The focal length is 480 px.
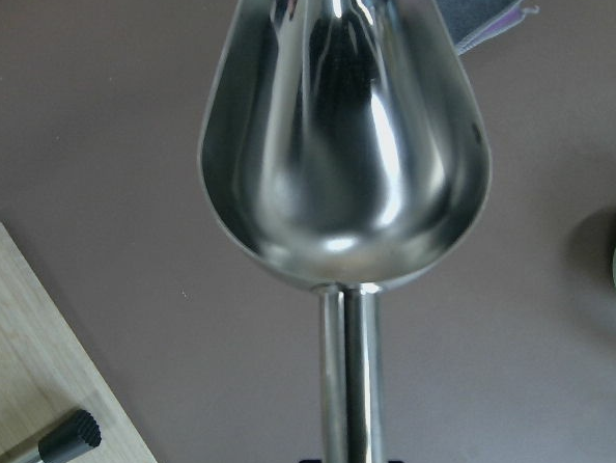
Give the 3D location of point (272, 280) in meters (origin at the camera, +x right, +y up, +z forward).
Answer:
(-0.031, -0.043, 0.420)

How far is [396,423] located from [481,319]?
0.408ft

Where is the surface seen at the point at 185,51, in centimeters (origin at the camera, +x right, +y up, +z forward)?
(-10.3, 15.2, 40.3)

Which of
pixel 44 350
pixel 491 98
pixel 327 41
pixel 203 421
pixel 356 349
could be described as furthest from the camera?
pixel 491 98

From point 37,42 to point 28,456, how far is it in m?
0.321

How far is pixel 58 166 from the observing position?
390mm

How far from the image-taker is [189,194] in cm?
40.7

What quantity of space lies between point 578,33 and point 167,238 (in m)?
0.429

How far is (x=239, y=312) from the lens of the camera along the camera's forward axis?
0.416 metres

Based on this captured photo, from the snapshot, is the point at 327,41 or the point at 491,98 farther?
the point at 491,98

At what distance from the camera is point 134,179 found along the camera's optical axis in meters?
0.400

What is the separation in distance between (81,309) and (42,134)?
0.479ft

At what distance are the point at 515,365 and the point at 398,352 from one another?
11.8 cm

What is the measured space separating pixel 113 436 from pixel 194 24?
34.5cm

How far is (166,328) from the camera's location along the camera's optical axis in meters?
0.407

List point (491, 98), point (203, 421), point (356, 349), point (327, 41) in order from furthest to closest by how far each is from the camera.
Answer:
point (491, 98) → point (203, 421) → point (327, 41) → point (356, 349)

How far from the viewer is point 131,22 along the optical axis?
396 millimetres

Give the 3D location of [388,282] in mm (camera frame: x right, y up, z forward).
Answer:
(25, -16, 149)

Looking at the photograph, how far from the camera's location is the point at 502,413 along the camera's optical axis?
45.7 cm

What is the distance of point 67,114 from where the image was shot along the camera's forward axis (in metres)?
0.390

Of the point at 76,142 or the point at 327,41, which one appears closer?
the point at 327,41

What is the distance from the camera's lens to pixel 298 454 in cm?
42.8

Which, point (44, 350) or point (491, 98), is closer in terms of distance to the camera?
point (44, 350)
